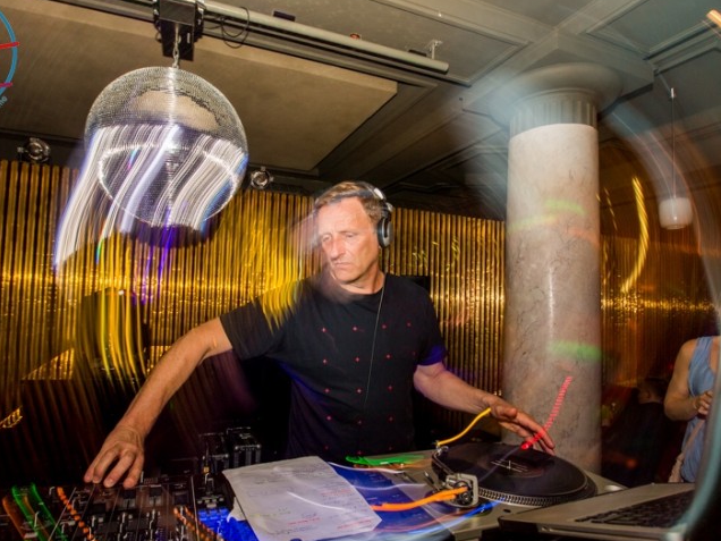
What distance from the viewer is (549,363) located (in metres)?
3.47

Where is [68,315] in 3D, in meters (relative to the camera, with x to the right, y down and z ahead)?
(-2.36, 0.37, 3.47)

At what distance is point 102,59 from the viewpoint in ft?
10.5

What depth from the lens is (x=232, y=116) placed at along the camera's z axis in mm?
1983

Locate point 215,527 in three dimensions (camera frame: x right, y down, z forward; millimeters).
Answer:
(-295, 523, 892)

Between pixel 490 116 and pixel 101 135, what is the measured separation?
3.24 m

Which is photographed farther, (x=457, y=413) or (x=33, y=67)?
(x=457, y=413)

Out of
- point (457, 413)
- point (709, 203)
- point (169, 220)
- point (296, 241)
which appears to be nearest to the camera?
point (169, 220)

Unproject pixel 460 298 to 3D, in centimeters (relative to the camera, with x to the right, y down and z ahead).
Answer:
(109, 31, 500)

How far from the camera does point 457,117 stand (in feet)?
14.5

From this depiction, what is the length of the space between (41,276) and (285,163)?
3.26 m

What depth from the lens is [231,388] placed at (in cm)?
380

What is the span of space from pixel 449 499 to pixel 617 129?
4933 mm

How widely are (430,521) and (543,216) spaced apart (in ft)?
10.0

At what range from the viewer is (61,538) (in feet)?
2.69

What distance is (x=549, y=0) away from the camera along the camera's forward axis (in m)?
2.78

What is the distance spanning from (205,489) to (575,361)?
3.09 meters

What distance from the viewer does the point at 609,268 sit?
6.22 meters

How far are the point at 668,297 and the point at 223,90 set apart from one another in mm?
7205

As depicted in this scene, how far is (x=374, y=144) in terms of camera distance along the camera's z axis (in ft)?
17.0

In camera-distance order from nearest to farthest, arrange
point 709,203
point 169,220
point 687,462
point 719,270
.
1. point 687,462
2. point 169,220
3. point 709,203
4. point 719,270

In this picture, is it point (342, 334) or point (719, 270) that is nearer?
point (342, 334)

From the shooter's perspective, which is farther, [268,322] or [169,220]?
[169,220]
